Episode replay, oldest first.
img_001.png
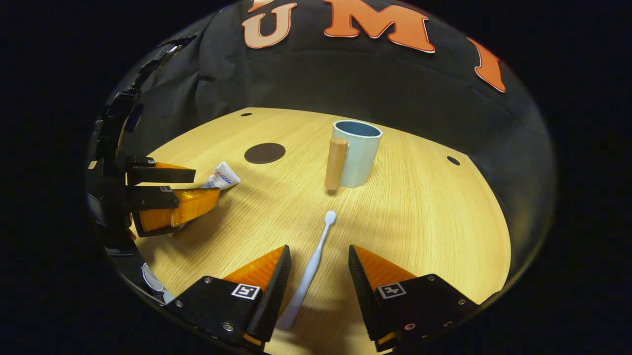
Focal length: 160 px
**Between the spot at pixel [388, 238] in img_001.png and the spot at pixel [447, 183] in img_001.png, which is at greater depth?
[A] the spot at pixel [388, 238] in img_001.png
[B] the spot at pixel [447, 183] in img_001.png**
B

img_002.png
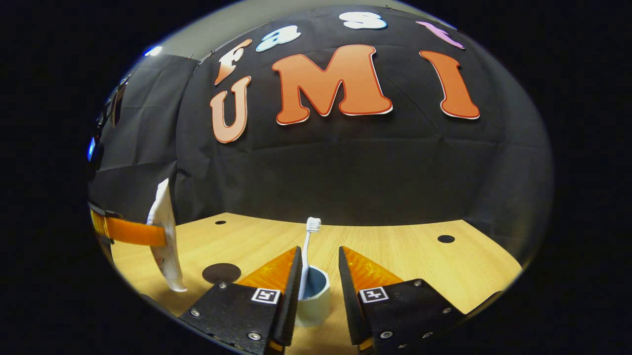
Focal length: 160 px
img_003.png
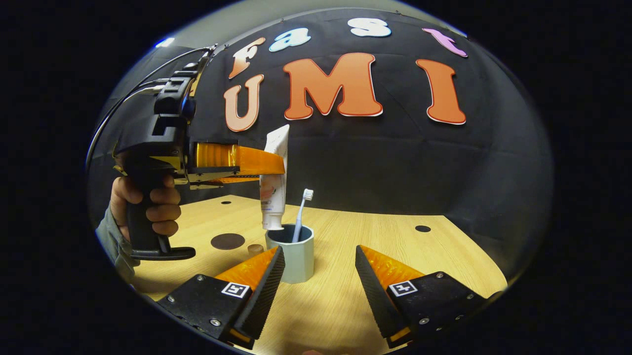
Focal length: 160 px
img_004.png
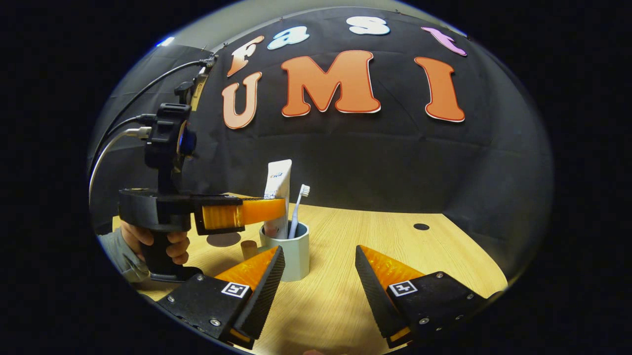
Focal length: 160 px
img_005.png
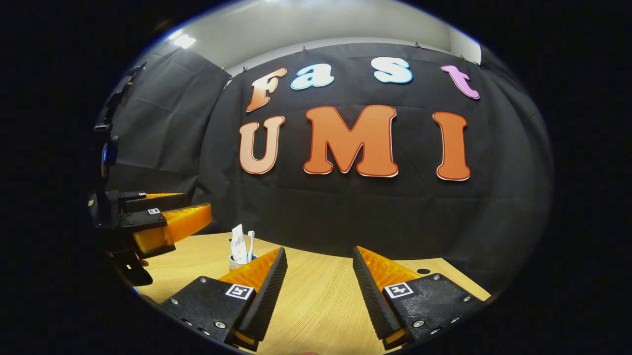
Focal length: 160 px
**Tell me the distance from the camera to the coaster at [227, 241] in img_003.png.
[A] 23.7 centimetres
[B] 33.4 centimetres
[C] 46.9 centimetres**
B

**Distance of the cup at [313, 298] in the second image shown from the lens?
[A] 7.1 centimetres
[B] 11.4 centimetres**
B

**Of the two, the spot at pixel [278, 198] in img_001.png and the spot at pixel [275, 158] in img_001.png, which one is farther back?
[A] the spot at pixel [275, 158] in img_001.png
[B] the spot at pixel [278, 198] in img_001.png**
A

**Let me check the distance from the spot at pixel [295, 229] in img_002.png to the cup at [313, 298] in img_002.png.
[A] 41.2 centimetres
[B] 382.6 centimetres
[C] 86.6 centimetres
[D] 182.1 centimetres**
A

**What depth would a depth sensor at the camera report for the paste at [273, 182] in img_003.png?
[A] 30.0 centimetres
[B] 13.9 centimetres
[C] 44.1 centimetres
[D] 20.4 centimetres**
D

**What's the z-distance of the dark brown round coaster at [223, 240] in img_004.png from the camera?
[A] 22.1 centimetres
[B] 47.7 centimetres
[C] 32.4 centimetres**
C

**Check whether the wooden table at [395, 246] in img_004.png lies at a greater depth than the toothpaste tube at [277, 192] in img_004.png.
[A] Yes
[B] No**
A

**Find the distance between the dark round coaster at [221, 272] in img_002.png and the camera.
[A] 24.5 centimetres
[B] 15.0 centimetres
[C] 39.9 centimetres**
A

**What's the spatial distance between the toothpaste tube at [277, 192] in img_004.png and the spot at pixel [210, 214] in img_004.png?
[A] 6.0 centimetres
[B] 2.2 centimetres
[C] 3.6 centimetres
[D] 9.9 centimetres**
D

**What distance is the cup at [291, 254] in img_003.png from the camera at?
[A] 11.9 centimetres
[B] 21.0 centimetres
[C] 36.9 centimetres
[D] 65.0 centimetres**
B

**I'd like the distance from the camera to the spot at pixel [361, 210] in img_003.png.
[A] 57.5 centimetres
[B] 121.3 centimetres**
A

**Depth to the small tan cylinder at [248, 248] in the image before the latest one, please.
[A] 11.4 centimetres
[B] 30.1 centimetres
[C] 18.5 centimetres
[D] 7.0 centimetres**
C

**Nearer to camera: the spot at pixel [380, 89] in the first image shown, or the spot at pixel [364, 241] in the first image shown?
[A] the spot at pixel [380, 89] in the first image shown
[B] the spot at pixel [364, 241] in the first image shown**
B

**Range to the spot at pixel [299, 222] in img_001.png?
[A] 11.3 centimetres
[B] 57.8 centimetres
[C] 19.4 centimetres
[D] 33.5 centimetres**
C

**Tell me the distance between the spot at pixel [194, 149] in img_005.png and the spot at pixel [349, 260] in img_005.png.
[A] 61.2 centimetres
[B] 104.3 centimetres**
B

